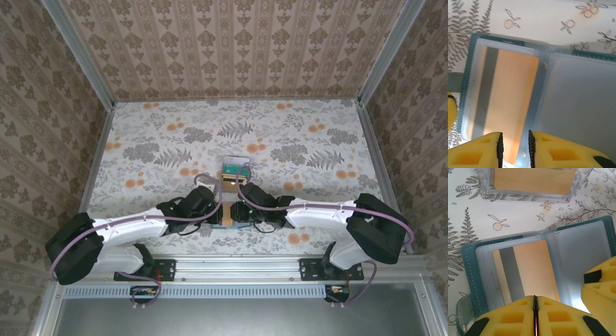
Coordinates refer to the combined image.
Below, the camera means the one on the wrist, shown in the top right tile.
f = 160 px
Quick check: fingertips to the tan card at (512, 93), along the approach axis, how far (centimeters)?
3.9 cm.
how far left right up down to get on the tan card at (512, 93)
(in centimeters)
Left: 0.2 cm, up: 0.7 cm.
